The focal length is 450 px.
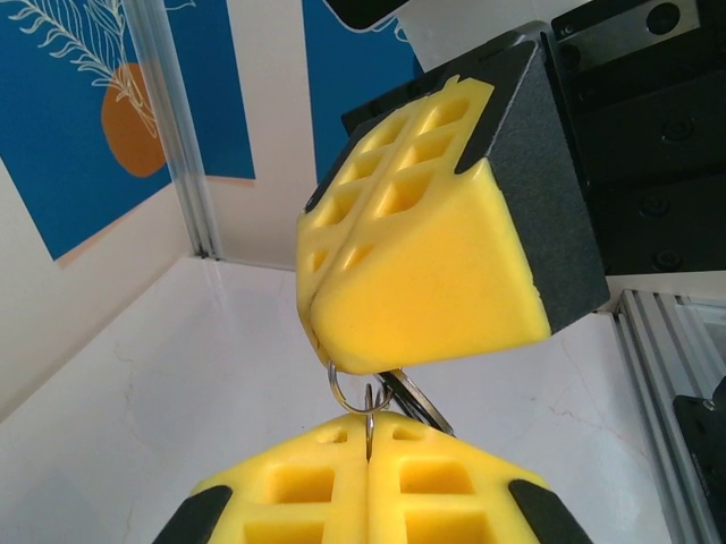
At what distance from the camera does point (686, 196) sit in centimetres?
10.0

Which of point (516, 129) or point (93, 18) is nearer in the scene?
point (516, 129)

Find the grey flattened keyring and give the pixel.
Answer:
[422,407]

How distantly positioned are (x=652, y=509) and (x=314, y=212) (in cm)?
48.0

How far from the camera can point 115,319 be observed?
662mm

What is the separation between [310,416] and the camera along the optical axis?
509 millimetres

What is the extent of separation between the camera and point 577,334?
0.608 metres

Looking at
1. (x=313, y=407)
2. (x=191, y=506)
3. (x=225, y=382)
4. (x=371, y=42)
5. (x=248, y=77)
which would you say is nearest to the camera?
(x=191, y=506)

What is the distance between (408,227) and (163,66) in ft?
2.418

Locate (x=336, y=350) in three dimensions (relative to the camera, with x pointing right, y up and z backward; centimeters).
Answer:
(-0.5, -1.4, -7.7)

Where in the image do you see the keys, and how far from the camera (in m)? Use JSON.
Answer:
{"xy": [370, 419], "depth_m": 0.085}

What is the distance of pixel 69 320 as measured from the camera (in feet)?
1.937

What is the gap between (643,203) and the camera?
106mm

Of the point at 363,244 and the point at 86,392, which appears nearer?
the point at 363,244

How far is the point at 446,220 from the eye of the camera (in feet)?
0.233

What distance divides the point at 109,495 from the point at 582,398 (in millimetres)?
519

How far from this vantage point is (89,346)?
0.610 m

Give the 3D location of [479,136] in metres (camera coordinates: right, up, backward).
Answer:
(0.020, 0.023, -0.077)

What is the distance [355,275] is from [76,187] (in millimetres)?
635
